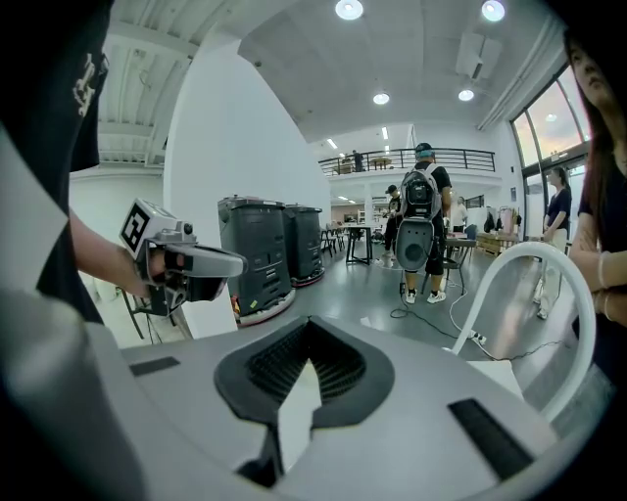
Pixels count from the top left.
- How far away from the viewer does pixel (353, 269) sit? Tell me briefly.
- Relative to the camera, pixel (353, 269) sits at a depth of 2.53 m.
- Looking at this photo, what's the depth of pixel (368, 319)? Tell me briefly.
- The camera sees pixel (368, 319) at a depth of 1.18 m.
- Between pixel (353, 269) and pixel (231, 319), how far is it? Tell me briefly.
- distance from pixel (231, 319) to pixel (353, 269) is roughly 2.13 m
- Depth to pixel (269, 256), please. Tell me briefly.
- The depth of pixel (269, 256) is 1.24 m.
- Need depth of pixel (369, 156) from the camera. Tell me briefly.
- The z-distance from the camera to pixel (369, 156) is 6.13 m.
